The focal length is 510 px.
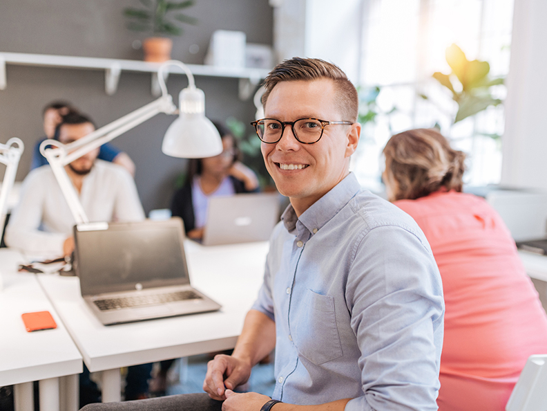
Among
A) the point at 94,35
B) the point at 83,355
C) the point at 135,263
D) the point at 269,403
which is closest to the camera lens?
the point at 269,403

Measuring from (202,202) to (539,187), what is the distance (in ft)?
6.68

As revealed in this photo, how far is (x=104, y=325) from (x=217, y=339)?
0.32m

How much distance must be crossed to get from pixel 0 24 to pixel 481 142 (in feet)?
11.7

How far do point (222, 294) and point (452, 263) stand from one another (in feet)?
2.54

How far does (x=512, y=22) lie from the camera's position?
2.99 metres

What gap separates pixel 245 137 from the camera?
15.7 ft

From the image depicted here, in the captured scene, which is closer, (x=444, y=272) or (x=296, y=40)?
(x=444, y=272)

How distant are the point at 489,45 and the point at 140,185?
2910mm

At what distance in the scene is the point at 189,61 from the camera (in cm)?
445

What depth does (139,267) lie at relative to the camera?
5.62ft

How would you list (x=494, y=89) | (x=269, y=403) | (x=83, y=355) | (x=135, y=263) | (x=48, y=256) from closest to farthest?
(x=269, y=403) < (x=83, y=355) < (x=135, y=263) < (x=48, y=256) < (x=494, y=89)

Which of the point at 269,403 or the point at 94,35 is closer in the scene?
the point at 269,403

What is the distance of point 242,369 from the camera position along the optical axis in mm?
1297

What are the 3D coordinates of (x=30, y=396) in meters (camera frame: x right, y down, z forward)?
(-0.59, 0.46, 1.25)

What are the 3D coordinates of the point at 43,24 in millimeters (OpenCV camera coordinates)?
(-1759, -1379, 3912)

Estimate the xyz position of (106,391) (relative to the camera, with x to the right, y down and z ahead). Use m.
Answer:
(-0.43, 0.47, 1.31)

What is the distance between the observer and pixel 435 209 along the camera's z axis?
5.17 feet

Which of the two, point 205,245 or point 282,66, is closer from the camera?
point 282,66

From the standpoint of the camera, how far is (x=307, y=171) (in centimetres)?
107

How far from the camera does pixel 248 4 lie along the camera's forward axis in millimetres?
4640

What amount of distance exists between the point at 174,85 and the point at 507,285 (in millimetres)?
3526

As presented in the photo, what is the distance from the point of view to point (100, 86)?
4.13m
